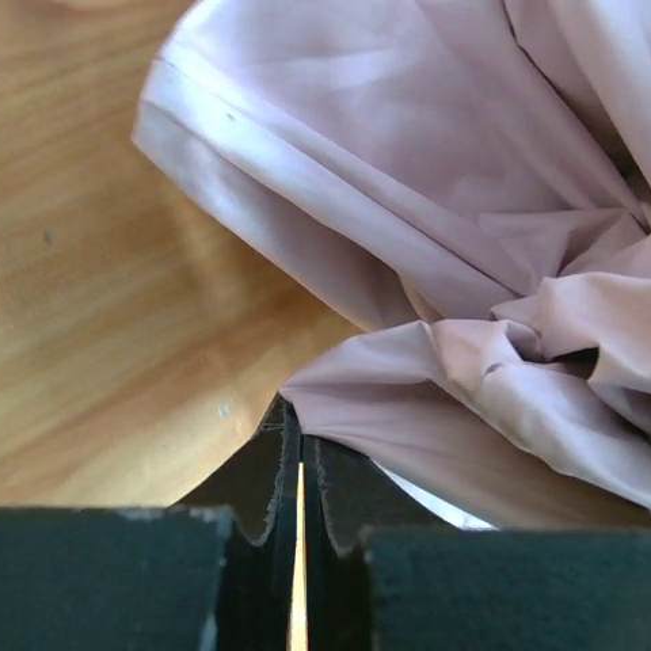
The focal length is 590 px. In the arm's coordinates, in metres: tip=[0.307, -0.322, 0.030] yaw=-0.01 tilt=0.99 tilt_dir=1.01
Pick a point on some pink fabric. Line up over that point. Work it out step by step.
Pink fabric: at (552, 179)
Spot straight below the gripper: (300, 399)
Offset right in the picture: about 0.043 m
Offset up in the picture: about 0.054 m
Picture right, in the arm's axes = (cos(yaw), sin(yaw)) = (cos(-0.01), sin(-0.01)) = (1.000, -0.010)
Picture up, in the arm's axes = (-sin(yaw), cos(yaw)) = (0.010, 1.000)
Move = offset right * picture right + offset up * picture up = 0.043 * (1.000, -0.010) + 0.054 * (0.010, 1.000) = (0.044, 0.054) m
Goal = tip + move = (0.307, -0.322) + (0.044, 0.054) = (0.351, -0.268) m
Distance to move = sqrt(0.044^2 + 0.054^2) = 0.070 m
Lined up to begin with (within 0.02 m)? 0.070 >= 0.02, so no
